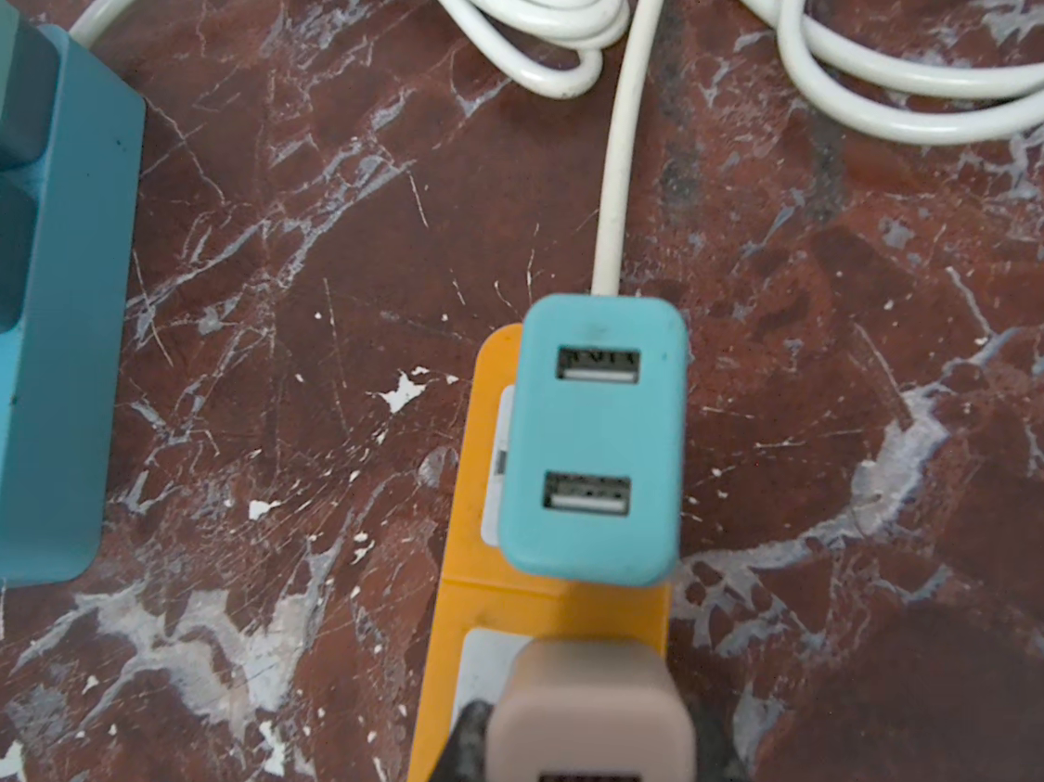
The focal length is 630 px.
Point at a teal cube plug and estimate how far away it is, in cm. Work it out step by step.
Location: (594, 461)
Opposite edges: (510, 434), (682, 444)
Span in the image = √((682 - 510)² + (444 - 434)²) = 172 px
Physical span ≈ 2.5 cm
Depth = focal length × physical span / span in the image = 630 × 2.5 / 172 = 9.2 cm
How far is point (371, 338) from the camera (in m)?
0.19
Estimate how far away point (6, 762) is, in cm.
16.9
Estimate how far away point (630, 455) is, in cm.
9.1
